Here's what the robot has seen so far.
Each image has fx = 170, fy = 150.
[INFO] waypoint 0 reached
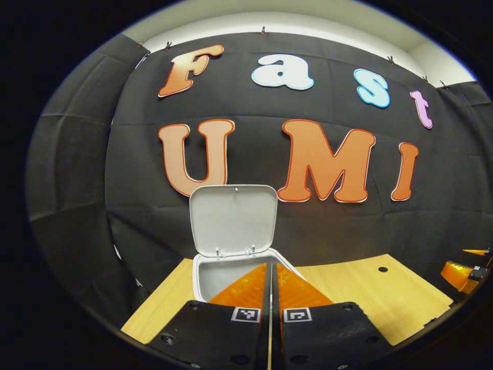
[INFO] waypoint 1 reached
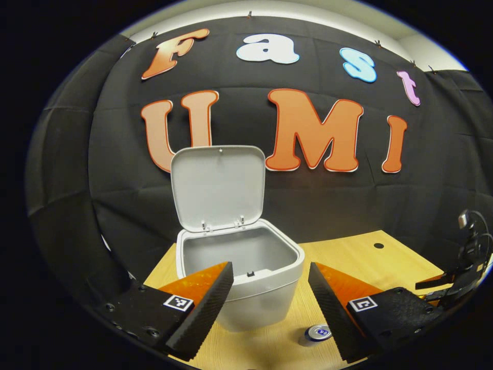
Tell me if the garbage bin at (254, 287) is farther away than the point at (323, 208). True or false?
False.

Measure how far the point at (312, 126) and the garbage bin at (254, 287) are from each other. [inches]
21.4 inches.

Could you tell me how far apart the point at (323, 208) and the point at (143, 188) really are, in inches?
29.6 inches.

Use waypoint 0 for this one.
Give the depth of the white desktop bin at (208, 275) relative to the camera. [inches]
14.9 inches.

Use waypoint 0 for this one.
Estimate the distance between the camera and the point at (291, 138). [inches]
20.6 inches.

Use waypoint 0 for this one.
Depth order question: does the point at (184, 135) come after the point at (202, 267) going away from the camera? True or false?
True.

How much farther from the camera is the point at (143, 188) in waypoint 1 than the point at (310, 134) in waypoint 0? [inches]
3.1 inches.

